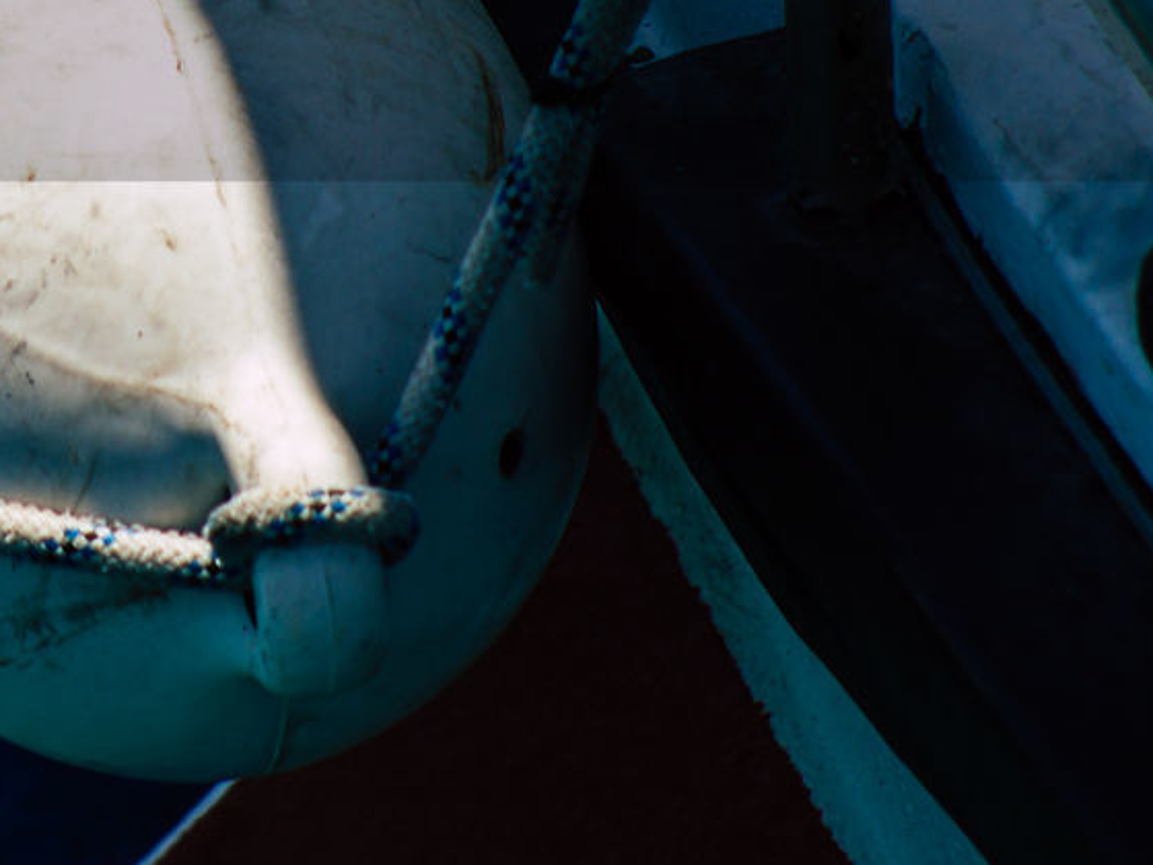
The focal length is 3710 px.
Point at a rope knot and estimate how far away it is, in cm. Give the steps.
Location: (309, 520)
Endpoints: (204, 528), (416, 517)
Size in pixels = sqrt((416 - 204)**2 + (528 - 517)**2) = 212 px
True size ~ 7.3 cm
Distance from the camera = focal length * true size / size in pixels = 3710 * 7.3 / 212 = 127.8 cm
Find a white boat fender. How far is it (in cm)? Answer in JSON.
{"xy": [147, 182], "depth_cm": 135.3}
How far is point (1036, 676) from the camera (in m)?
1.291
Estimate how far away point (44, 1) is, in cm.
140.8
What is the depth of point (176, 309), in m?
1.327
